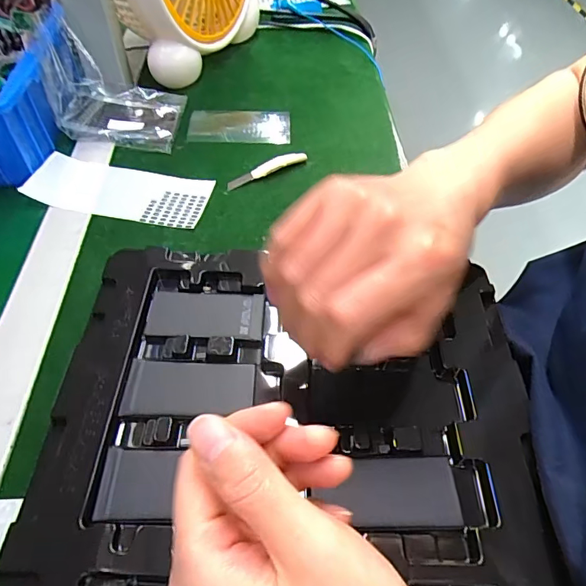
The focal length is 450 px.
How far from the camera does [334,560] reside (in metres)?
0.136

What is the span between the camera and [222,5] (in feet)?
1.802

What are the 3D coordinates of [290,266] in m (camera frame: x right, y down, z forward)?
(-0.001, -0.013, 0.214)

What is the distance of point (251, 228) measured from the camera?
1.302 feet

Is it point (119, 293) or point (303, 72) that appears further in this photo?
point (303, 72)

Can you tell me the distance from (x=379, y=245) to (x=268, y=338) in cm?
11.7

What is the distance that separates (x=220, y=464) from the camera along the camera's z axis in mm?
154

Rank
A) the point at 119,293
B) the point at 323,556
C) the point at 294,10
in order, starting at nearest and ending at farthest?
the point at 323,556, the point at 119,293, the point at 294,10

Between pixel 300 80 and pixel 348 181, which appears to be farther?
pixel 300 80

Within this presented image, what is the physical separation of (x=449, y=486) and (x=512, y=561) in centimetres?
4.2

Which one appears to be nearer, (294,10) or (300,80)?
(300,80)

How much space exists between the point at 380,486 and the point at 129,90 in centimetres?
46.5

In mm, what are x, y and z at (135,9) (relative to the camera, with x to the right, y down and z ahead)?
(-163, -293, 464)

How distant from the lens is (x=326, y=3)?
634 millimetres

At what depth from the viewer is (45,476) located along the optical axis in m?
0.234

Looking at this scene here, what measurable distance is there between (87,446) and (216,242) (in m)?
0.197

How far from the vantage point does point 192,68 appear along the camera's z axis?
525 mm

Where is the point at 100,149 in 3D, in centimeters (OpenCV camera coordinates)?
(-19.2, -14.4, 45.0)

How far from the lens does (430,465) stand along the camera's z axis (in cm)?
24.7

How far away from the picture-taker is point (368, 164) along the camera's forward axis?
0.453m

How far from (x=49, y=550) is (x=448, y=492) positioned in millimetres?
200

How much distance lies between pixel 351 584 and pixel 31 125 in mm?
451

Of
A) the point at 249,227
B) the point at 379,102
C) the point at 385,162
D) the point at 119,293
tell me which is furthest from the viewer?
the point at 379,102
